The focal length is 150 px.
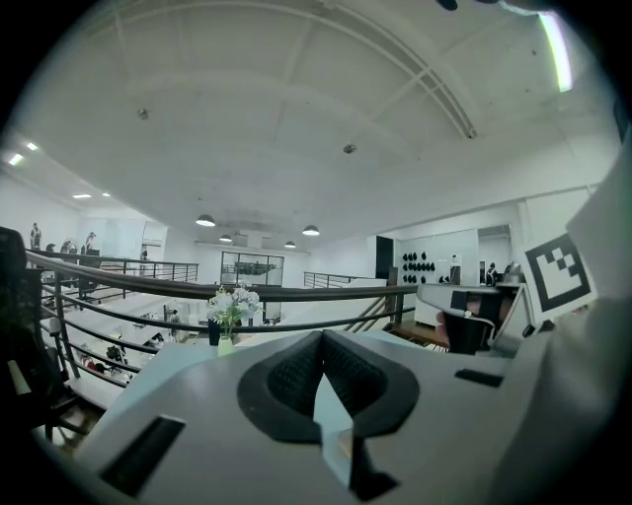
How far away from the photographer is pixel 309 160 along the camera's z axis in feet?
9.391

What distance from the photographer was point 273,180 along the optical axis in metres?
3.447

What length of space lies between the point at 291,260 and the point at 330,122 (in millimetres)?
5520

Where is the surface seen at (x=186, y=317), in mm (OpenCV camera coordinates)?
(-5810, 2754, 5017)

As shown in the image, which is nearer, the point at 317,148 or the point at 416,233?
the point at 317,148

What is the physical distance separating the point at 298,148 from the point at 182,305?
761.4 cm

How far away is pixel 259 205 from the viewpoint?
4551mm

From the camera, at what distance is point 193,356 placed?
43.2cm

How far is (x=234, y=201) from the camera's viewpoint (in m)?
4.213

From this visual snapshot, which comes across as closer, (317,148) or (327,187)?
(317,148)

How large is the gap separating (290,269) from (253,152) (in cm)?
499.8

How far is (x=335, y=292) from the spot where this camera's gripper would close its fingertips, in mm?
841

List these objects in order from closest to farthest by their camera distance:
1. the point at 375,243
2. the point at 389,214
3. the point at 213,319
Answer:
1. the point at 213,319
2. the point at 389,214
3. the point at 375,243

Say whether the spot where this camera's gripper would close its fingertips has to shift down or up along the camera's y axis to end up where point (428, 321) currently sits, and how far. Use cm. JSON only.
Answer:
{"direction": "down", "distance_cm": 44.5}

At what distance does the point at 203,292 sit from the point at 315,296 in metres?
0.610

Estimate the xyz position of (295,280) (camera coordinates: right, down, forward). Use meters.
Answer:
(-1.039, 1.198, 6.765)

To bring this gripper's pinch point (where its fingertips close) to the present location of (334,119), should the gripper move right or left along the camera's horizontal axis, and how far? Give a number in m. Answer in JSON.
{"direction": "right", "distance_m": 0.251}

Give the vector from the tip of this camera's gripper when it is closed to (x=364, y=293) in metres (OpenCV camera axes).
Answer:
(0.322, 0.223, 0.907)

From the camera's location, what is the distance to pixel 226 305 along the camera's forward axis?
38.3cm

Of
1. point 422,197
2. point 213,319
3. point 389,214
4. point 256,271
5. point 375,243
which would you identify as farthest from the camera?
point 256,271

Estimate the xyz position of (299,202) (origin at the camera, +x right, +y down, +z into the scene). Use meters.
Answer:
(-0.576, -1.613, 4.454)

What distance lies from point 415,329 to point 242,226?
6.513 meters

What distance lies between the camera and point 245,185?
3.575 m

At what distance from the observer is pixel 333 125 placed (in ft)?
6.748

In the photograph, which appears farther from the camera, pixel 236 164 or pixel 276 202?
pixel 276 202

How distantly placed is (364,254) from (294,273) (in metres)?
3.495

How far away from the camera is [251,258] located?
6230 mm
